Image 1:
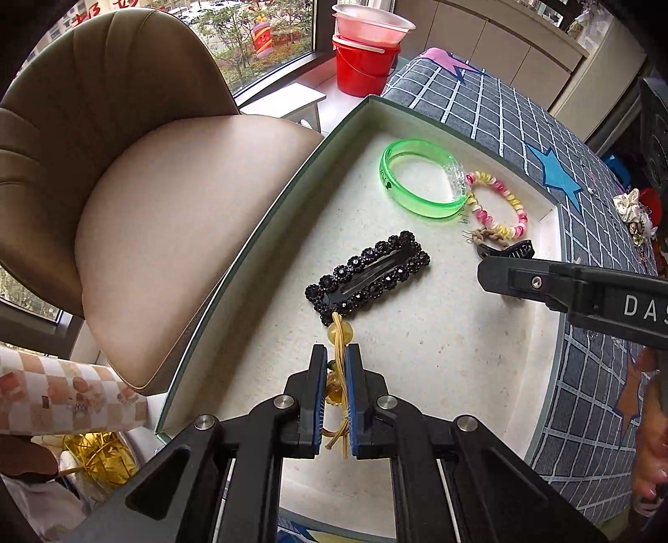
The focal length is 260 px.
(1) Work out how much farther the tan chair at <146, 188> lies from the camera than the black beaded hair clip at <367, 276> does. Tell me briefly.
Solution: My estimate is 6.5 in.
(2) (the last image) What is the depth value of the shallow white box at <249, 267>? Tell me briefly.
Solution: Somewhere near 5.3 in.
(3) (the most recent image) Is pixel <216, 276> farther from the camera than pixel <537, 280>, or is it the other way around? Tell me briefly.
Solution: Pixel <216, 276>, I'd say.
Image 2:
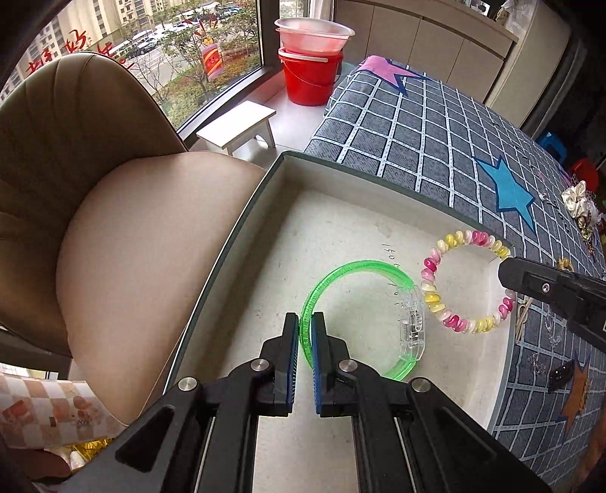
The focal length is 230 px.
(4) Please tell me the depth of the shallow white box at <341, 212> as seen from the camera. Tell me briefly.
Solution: Depth: 7.0 in.
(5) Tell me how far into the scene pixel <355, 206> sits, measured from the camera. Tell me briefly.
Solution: About 7.1 in from the camera.
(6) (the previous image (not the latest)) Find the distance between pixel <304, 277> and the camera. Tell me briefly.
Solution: I'd estimate 6.2 in.
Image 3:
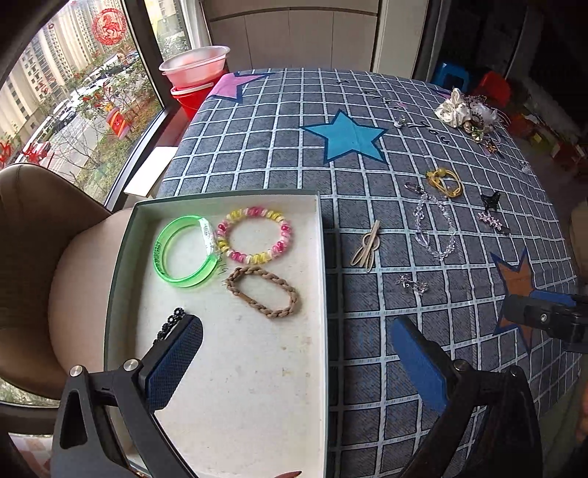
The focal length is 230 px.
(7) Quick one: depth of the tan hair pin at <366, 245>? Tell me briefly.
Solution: About 8.7 in.
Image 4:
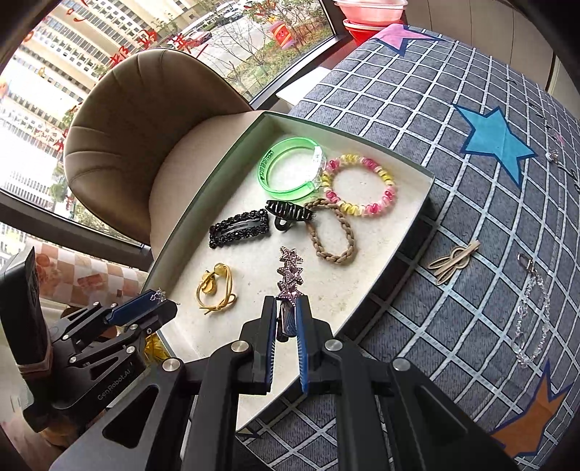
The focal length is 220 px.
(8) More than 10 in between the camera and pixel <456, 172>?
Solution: Nope.
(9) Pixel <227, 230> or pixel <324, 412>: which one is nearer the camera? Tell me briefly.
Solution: pixel <324, 412>
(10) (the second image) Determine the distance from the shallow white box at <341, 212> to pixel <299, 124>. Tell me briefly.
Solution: Best guess: 43.1 in.
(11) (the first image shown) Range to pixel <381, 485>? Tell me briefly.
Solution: Estimated at 4.8 in.
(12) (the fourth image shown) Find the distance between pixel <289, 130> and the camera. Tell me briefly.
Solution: I'd estimate 9.5 in.
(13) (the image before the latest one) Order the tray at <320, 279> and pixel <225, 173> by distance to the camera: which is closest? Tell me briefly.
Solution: I'd say the tray at <320, 279>.
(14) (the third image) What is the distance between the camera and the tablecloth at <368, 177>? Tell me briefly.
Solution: Close to 10.1 in.
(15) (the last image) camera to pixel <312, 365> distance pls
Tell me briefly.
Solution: Approximately 2.7 in.
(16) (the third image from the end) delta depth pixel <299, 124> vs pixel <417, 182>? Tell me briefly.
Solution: Pixel <299, 124> sits 33.6 in further back.
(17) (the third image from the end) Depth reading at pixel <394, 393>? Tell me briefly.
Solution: 2.6 in or so.
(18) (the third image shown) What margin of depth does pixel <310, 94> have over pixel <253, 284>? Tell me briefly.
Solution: Pixel <310, 94> is farther by 5.6 in.
